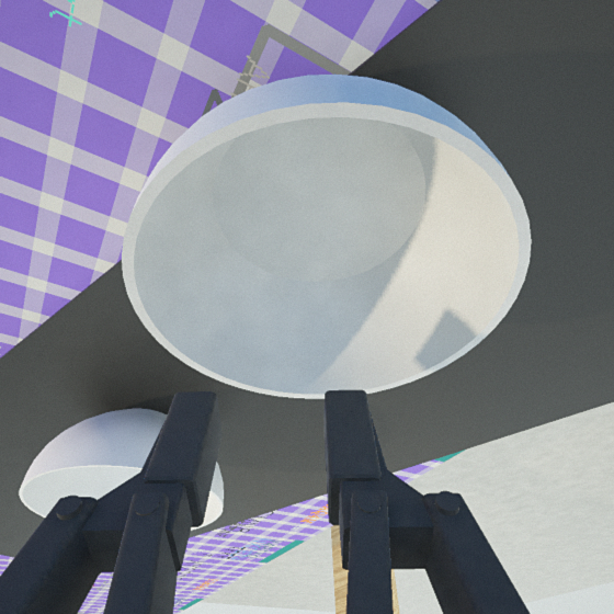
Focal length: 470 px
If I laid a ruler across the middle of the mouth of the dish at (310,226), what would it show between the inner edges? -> Roughly 10 cm.
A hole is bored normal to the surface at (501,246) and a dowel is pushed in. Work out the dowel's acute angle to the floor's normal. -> Roughly 83°.
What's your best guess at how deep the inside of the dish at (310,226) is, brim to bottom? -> Roughly 4 cm.
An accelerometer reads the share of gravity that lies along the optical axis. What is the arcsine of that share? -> Roughly 42°.
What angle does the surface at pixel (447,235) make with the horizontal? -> Roughly 57°.
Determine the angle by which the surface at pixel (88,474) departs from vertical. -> Roughly 36°.
